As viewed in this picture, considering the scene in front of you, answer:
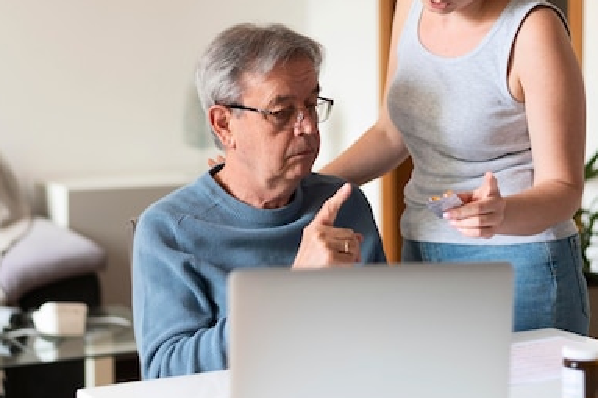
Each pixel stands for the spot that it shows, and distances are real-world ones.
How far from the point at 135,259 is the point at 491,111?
0.64 m

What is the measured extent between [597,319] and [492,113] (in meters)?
1.84

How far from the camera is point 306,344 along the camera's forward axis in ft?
4.78

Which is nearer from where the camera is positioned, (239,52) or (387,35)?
(239,52)

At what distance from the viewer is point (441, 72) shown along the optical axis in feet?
7.57

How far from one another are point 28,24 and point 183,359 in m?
3.43

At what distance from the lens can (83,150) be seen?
531 cm

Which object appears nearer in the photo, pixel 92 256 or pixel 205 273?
pixel 205 273

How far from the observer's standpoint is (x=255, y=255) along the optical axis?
83.1 inches

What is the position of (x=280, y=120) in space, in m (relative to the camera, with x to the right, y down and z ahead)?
(-0.03, -0.12, 2.12)

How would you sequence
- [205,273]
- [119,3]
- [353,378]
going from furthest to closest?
1. [119,3]
2. [205,273]
3. [353,378]

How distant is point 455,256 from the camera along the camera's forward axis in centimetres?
228

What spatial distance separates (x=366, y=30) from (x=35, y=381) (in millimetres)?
1963

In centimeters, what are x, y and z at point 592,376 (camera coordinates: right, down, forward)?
(36, 22, 165)

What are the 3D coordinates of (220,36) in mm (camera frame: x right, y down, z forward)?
(-124, -259, 2157)

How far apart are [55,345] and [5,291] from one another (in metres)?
0.74

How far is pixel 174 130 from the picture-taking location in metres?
5.46

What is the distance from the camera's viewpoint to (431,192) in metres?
2.32

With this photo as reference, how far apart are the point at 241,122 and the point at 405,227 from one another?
40cm

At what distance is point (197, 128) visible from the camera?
5401 mm

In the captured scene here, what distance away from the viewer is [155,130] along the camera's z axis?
5428mm

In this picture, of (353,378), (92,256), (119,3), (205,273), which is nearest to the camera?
(353,378)

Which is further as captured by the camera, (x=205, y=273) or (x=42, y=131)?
(x=42, y=131)
